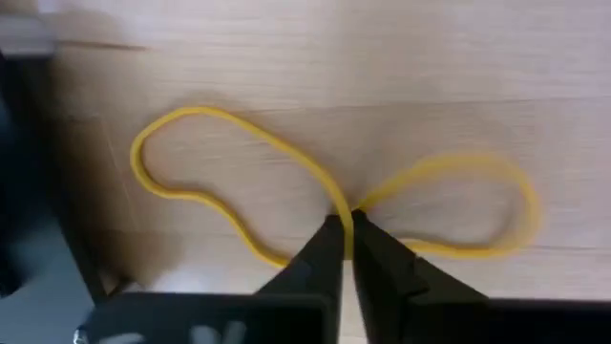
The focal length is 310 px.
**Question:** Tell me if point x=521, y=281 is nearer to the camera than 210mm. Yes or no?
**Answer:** Yes

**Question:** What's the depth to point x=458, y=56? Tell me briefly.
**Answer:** Close to 76mm.

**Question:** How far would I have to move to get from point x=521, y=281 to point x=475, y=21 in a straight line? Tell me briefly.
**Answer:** It comes to 80mm.

